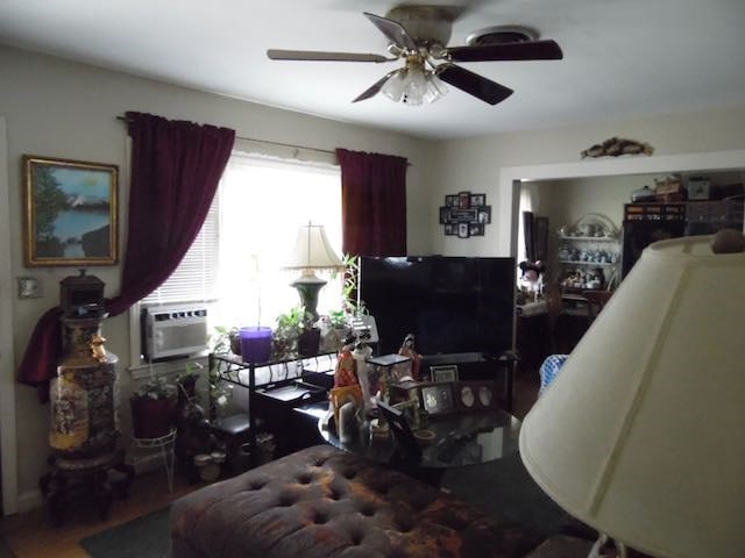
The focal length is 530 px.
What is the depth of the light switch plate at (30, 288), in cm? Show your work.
Edge pixels: (17, 287), (42, 287)
True size ≈ 13.3 cm
Size in the image = 42 − 17 = 25 px
Distance = focal length × true size ÷ size in the image = 530 × 13.3 ÷ 25 = 282.0 cm
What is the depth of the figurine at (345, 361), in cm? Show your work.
Edge pixels: (344, 338), (348, 385)
True size ≈ 23.5 cm
Size in the image = √((348 − 344)² + (385 − 338)²) = 47 px
Distance = focal length × true size ÷ size in the image = 530 × 23.5 ÷ 47 = 265.0 cm
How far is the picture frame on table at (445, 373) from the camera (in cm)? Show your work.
Edge pixels: (429, 374), (458, 372)
True size ≈ 16.0 cm
Size in the image = √((458 − 429)² + (374 − 372)²) = 29 px
Distance = focal length × true size ÷ size in the image = 530 × 16.0 ÷ 29 = 292.4 cm
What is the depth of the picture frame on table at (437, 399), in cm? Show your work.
Edge pixels: (421, 399), (453, 399)
True size ≈ 16.1 cm
Size in the image = 453 − 421 = 32 px
Distance = focal length × true size ÷ size in the image = 530 × 16.1 ÷ 32 = 266.7 cm
